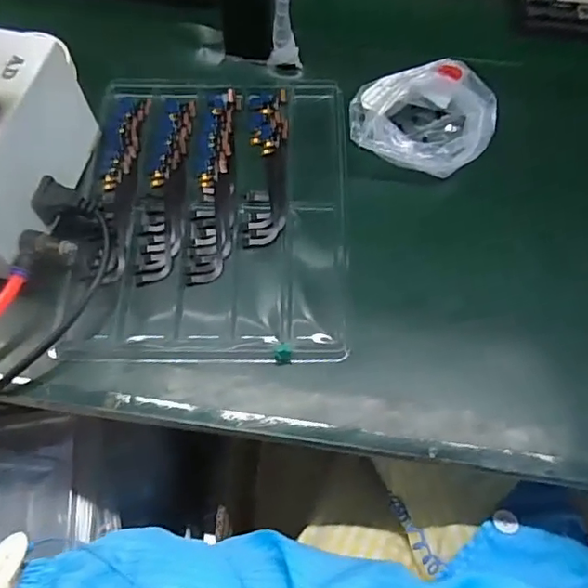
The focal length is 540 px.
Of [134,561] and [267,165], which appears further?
[267,165]

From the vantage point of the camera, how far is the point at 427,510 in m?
0.492

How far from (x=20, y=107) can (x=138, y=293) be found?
0.507ft

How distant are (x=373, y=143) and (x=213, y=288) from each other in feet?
0.595

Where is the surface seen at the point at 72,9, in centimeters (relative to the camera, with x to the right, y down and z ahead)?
(-22.4, -28.8, 54.9)

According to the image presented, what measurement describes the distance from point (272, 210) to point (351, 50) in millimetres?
849

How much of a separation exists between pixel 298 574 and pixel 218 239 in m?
0.255

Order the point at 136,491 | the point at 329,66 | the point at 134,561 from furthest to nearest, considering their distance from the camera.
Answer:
the point at 329,66 > the point at 136,491 > the point at 134,561

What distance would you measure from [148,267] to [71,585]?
236 millimetres

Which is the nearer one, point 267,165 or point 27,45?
point 27,45

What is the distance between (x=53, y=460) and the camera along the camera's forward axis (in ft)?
1.829

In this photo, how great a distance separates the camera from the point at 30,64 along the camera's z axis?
1.283ft

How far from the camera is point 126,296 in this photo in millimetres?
424

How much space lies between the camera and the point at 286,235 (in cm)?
43.6

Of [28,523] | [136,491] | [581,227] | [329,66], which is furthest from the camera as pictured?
[329,66]

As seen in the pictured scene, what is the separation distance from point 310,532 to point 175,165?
366mm

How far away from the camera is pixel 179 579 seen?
0.273 meters

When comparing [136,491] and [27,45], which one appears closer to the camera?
[27,45]

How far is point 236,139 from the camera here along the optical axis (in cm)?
48.5

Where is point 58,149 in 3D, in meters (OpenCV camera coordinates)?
(-0.188, -0.116, 0.434)

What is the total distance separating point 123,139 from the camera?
0.487m

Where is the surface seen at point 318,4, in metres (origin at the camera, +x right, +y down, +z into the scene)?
(0.050, -0.603, 1.121)

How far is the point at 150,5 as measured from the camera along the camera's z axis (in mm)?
561
